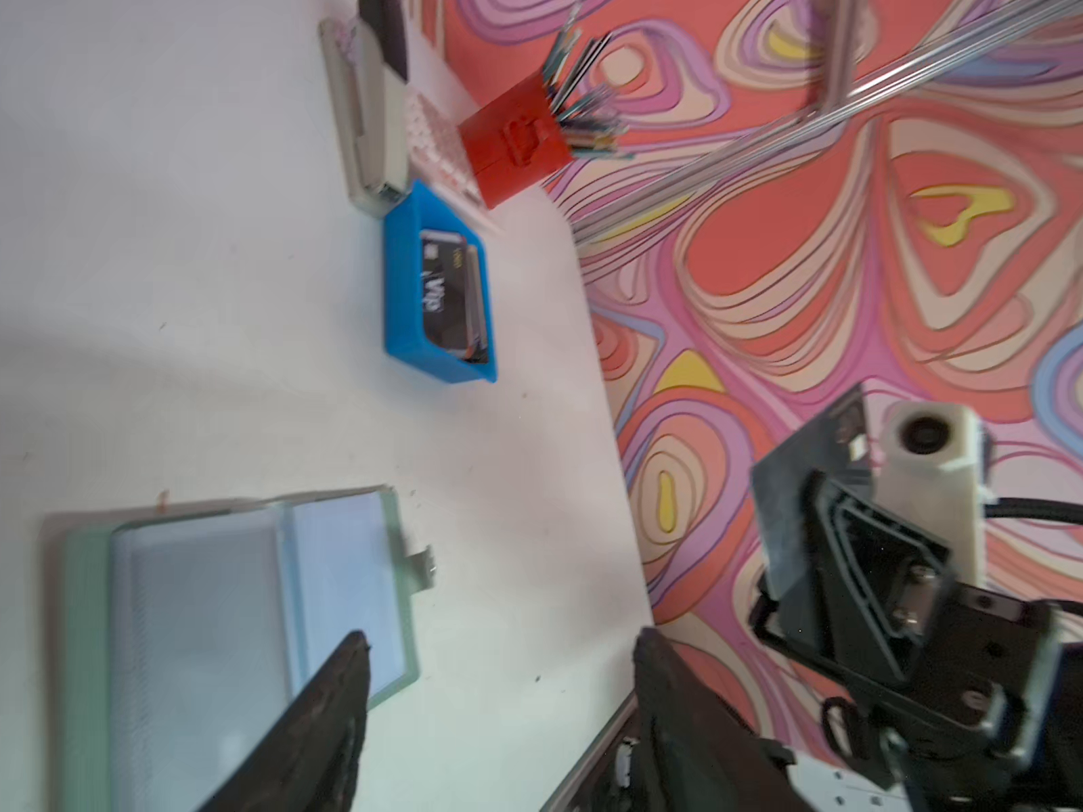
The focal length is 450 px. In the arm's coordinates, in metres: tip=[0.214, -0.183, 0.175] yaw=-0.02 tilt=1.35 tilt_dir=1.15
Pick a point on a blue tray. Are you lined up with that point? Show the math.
Blue tray: pixel (402, 238)
Going straight down, the gripper lands at: (123, 704)
Gap right in the picture ≈ 0.044 m
Gap up in the picture ≈ 0.268 m
Picture right, in the arm's axes = (cos(yaw), sin(yaw)) = (cos(-0.02), sin(-0.02)) = (1.000, -0.020)
Picture up, in the arm's axes = (-sin(yaw), cos(yaw)) = (0.020, 1.000)
Move = gap right × picture right + gap up × picture up = 0.044 × (1.000, -0.020) + 0.268 × (0.020, 1.000) = (0.049, 0.267) m
Target = tip + move = (0.214, -0.183) + (0.049, 0.267) = (0.263, 0.084) m
Distance to move = √(0.049² + 0.267²) = 0.271 m
Lined up (within 0.02 m)? 0.271 ≥ 0.02, so no
